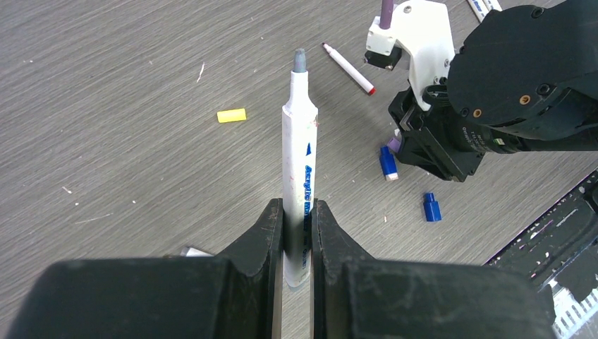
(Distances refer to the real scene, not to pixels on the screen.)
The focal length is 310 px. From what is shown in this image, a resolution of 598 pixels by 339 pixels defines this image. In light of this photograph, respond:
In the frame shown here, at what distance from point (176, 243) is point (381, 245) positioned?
0.740 feet

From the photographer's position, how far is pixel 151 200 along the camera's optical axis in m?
0.321

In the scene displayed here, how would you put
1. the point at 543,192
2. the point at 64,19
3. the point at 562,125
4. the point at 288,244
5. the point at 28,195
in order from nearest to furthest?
the point at 288,244 → the point at 562,125 → the point at 28,195 → the point at 64,19 → the point at 543,192

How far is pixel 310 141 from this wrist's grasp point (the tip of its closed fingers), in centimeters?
5.4

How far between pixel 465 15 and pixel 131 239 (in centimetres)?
49.4

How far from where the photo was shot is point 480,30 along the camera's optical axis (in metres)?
0.152

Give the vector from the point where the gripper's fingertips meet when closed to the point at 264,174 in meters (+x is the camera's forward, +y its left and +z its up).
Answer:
(0.191, 0.036, 0.015)

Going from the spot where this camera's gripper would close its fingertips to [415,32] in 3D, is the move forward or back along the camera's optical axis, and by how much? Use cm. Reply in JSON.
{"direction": "forward", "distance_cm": 6.5}

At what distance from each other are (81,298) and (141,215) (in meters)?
0.321

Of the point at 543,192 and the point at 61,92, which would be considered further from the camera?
the point at 543,192

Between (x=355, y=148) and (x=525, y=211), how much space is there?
0.231 m

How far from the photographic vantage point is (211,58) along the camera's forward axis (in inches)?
13.76

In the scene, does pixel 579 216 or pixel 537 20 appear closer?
pixel 537 20

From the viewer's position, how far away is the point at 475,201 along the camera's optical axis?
1.219ft

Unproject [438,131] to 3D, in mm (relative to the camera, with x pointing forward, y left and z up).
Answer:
(242, -111, 32)

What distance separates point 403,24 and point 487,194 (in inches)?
10.30

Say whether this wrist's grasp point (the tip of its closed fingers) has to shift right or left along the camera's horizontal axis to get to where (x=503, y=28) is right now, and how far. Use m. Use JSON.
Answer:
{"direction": "right", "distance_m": 0.099}

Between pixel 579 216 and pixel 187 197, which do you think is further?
pixel 579 216

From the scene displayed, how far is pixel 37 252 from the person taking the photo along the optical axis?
0.300 m

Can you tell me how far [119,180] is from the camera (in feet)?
1.046

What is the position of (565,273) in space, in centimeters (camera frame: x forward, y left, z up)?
(37.1, -32.9, -12.6)

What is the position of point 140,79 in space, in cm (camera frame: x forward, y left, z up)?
(33.5, 17.5, 10.2)

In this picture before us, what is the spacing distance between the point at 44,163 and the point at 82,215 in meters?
0.067

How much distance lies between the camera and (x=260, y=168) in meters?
0.341

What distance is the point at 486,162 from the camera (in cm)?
38.0

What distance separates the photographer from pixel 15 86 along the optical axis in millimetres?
317

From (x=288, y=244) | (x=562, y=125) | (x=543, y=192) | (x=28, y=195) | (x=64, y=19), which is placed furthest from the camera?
(x=543, y=192)
